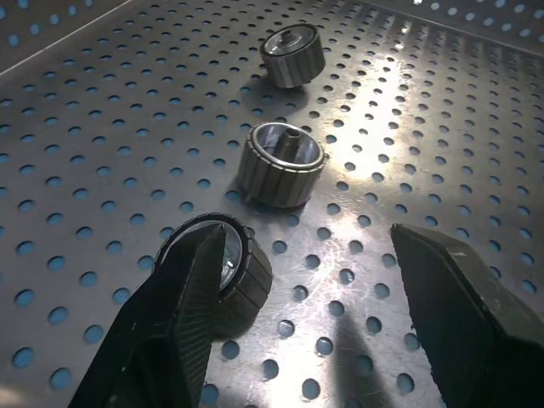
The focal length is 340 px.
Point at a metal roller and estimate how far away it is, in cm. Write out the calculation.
Position in the image: (291, 53)
Opposite edges: (265, 64), (322, 47)
Apparent size = sqrt((322 - 265)**2 + (64 - 47)**2) = 59 px
Real size ~ 3.3 cm
Distance = focal length * real size / apparent size = 340 * 3.3 / 59 = 19.0 cm
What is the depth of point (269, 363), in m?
0.113
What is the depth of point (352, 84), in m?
0.216
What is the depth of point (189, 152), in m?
0.168
